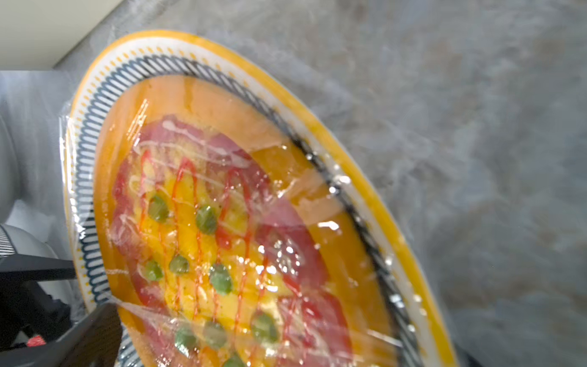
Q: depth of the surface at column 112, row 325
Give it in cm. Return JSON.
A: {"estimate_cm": 8.9}
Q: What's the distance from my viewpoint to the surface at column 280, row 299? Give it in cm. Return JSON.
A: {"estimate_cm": 10.4}
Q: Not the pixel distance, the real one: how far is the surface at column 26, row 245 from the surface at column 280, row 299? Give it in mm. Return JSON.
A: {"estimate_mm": 336}
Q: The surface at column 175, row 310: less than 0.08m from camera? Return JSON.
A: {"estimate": false}
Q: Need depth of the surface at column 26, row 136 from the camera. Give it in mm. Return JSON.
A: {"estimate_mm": 287}
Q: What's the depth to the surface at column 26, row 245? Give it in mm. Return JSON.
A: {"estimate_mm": 282}
